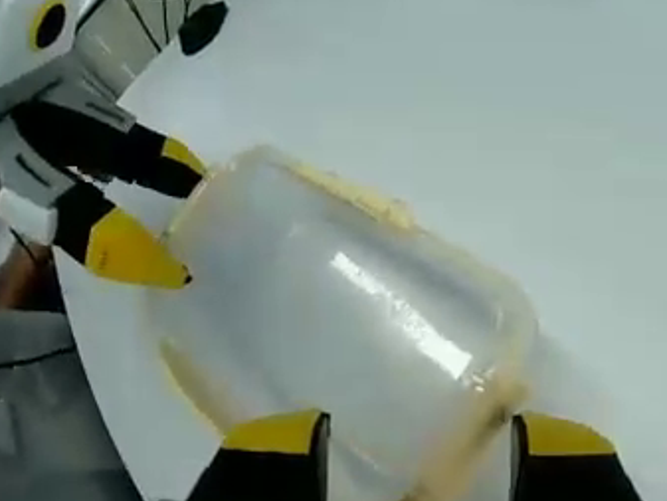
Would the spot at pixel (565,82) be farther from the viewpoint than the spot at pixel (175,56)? no
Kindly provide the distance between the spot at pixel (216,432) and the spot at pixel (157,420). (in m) 0.062 m
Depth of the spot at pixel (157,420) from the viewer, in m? 0.267 m
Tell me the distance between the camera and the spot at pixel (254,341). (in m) 0.236 m
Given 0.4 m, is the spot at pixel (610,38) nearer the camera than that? yes
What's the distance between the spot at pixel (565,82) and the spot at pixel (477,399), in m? 0.204 m
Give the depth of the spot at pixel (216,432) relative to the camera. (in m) 0.240 m
